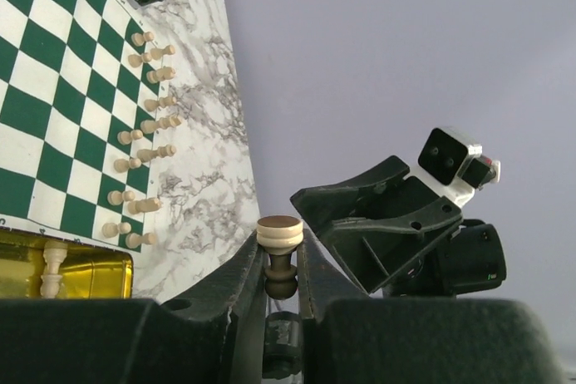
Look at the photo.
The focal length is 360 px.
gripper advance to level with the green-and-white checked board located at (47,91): 20.7cm
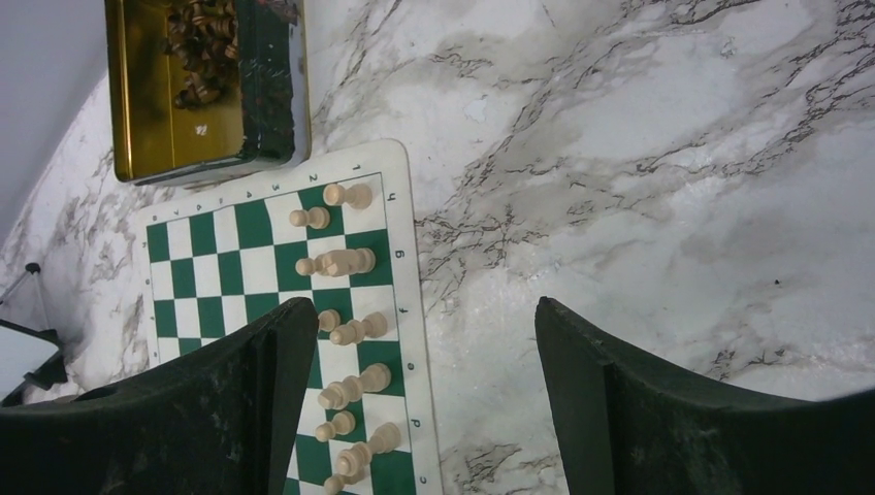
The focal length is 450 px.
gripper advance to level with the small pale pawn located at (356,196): 13.4cm
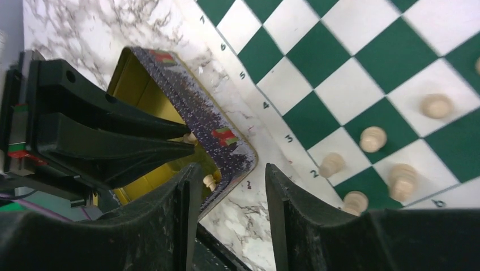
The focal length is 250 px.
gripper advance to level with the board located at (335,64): 8.0cm
